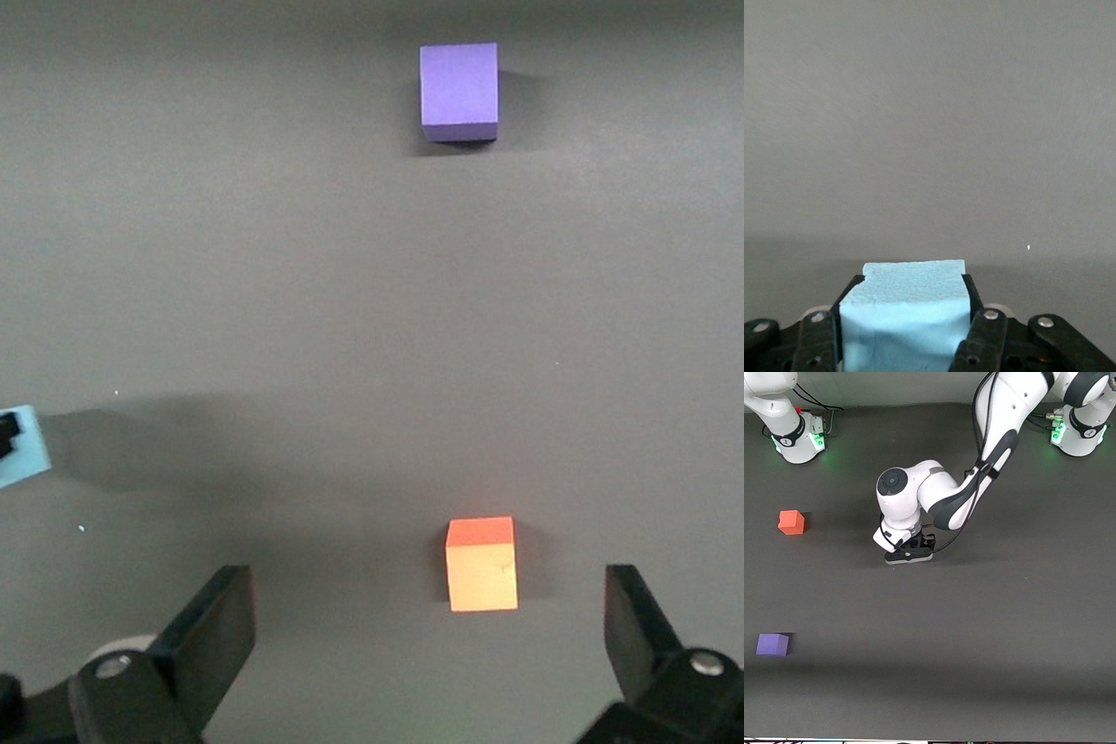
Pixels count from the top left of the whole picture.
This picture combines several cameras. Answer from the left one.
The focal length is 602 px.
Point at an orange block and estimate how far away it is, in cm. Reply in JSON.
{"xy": [481, 563], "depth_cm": 53.0}
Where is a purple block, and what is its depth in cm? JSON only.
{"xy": [459, 88], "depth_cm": 47.5}
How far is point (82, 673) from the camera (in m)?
0.10
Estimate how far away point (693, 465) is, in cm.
56.7
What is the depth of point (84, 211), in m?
0.56
